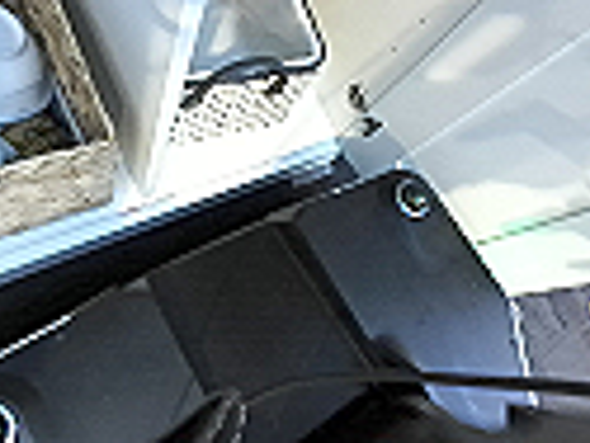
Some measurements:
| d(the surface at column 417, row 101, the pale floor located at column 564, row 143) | 21.4 cm |
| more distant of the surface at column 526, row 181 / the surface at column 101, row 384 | the surface at column 526, row 181 |
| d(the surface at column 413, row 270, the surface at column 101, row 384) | 38.6 cm |
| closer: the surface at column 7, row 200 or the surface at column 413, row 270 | the surface at column 7, row 200 |
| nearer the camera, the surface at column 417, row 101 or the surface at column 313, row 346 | the surface at column 313, row 346 |
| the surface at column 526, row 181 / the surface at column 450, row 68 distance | 18.6 cm |
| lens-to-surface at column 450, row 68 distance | 57.8 cm |
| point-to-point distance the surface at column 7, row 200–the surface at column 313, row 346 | 38.3 cm |
